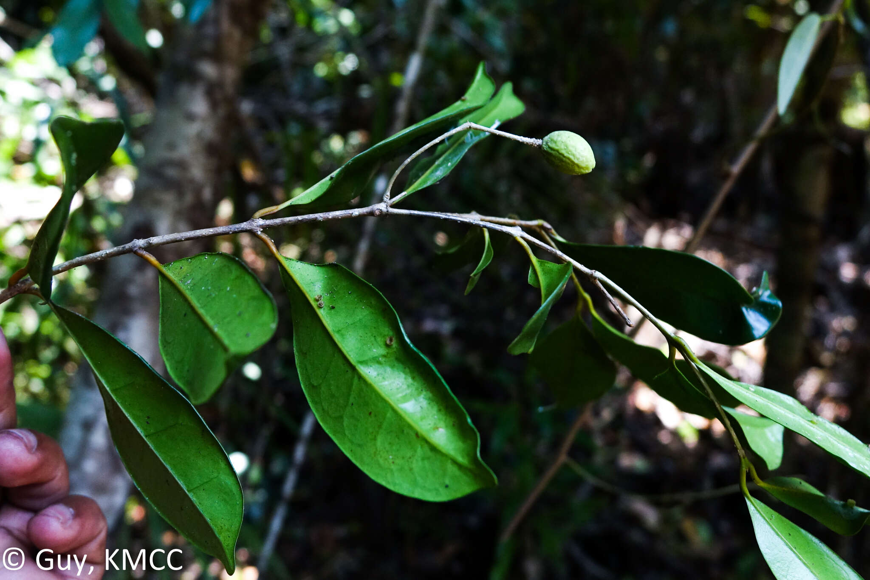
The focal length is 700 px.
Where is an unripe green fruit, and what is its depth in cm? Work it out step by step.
Pixel: (568, 152)
Endpoints: (544, 139), (594, 167)
Apparent size = sqrt((594 - 544)^2 + (167 - 139)^2) = 57 px
True size ≈ 1.3 cm
Depth = focal length * true size / apparent size = 700 * 1.3 / 57 = 16.0 cm
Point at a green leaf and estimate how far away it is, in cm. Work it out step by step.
Pixel: (164, 443)
Endpoints: (57, 304), (234, 568)
Apparent size = sqrt((234 - 57)^2 + (568 - 304)^2) = 318 px
True size ≈ 7.5 cm
Depth = focal length * true size / apparent size = 700 * 7.5 / 318 = 16.5 cm
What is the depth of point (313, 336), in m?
0.168
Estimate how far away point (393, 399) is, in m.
0.163
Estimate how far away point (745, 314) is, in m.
0.183
